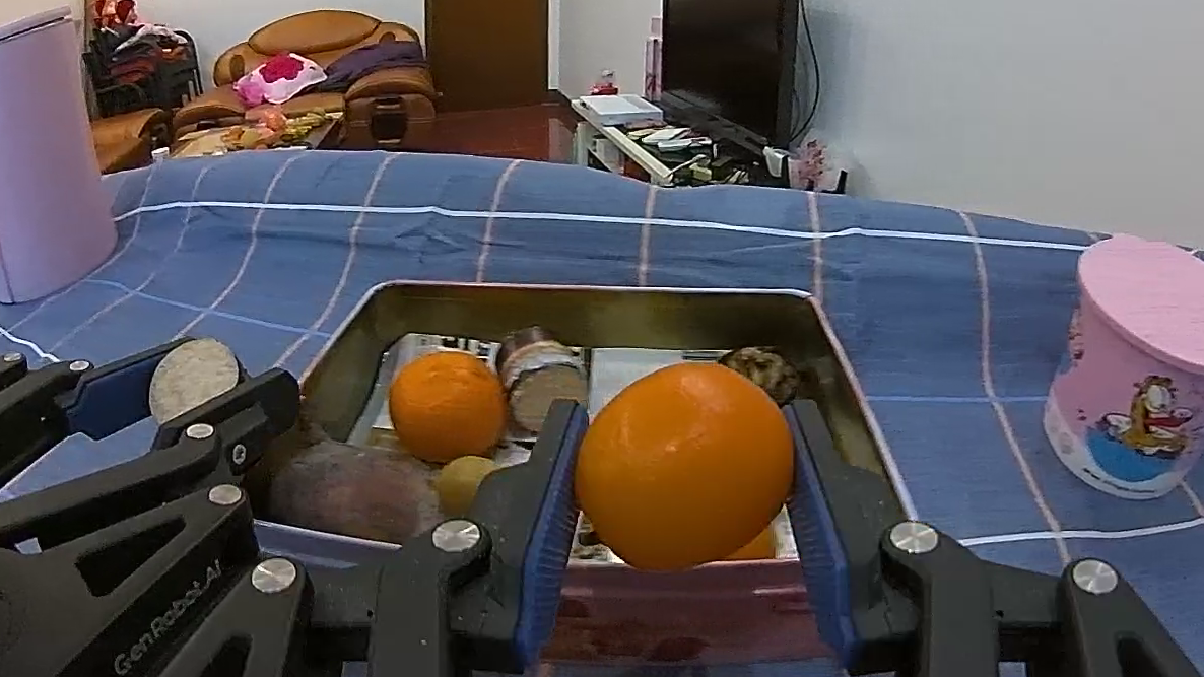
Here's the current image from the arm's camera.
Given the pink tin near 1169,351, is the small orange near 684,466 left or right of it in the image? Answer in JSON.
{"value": "left"}
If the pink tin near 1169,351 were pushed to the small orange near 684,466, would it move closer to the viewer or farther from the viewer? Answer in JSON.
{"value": "closer"}
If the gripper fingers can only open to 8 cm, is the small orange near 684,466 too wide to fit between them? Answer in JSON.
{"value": false}
